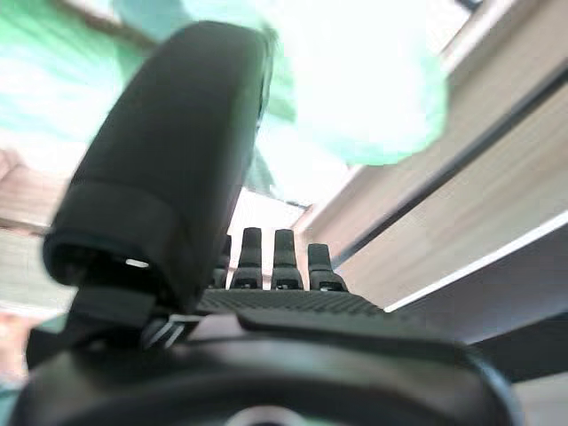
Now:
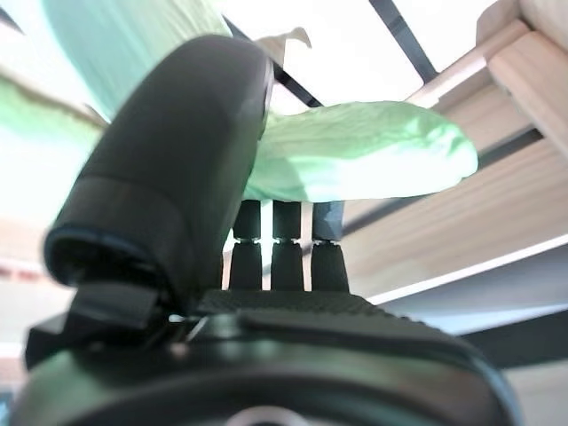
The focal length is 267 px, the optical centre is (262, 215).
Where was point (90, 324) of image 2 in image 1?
on the gripper
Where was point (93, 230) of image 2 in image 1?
on the gripper
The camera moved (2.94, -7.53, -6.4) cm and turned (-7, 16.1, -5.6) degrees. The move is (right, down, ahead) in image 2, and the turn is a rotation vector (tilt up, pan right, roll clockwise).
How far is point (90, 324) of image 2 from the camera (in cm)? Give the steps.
Same point in image 1: it moves with the camera, so can't triangulate
Estimated depth ≈ 4.8 cm
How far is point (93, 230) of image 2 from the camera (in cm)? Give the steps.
Same point in image 1: it moves with the camera, so can't triangulate
Estimated depth ≈ 4.7 cm
